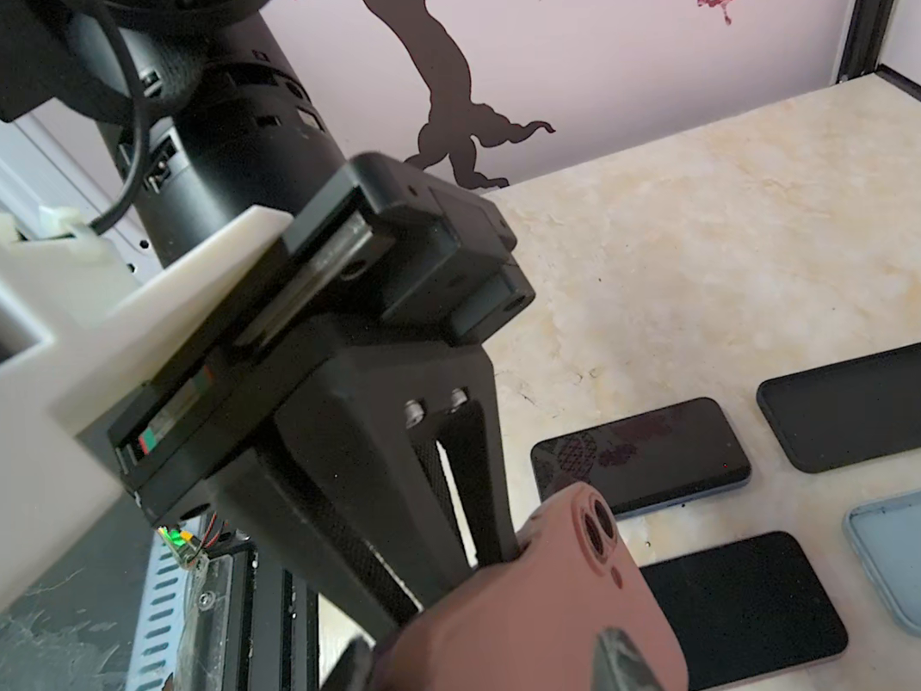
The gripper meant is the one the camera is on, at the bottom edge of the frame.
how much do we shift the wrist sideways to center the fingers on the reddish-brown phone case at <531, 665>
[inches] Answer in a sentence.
Laterally, the reddish-brown phone case at <531, 665> lies away from the gripper tips by 0.4in right.
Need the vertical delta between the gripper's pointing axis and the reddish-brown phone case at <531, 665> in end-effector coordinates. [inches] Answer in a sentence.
To bring the jaws onto the reddish-brown phone case at <531, 665> vertically in the wrist view, the gripper should travel 0.7in down.
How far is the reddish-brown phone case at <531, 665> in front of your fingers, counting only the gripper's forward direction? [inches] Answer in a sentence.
The forward distance from the fingertips along the approach axis to the reddish-brown phone case at <531, 665> is 0.5in.
